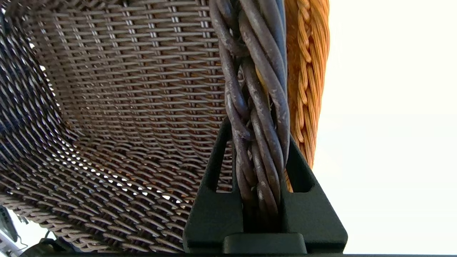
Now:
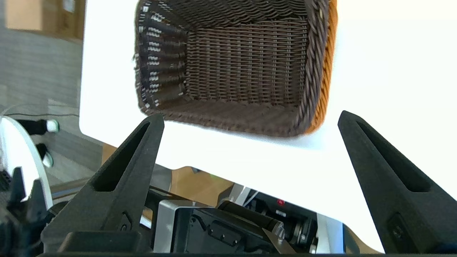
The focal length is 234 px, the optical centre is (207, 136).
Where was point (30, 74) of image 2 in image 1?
out of view
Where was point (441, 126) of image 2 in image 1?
out of view
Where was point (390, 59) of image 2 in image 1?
out of view
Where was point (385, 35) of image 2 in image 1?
out of view
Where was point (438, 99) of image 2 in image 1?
out of view
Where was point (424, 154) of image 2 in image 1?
out of view
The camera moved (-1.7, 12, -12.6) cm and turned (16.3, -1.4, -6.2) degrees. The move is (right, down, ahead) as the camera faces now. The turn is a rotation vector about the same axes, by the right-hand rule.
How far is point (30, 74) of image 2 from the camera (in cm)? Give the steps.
In image 1: out of view, so can't triangulate
Depth ≈ 178.1 cm
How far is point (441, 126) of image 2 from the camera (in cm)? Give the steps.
In image 1: out of view, so can't triangulate
Depth ≈ 31.6 cm
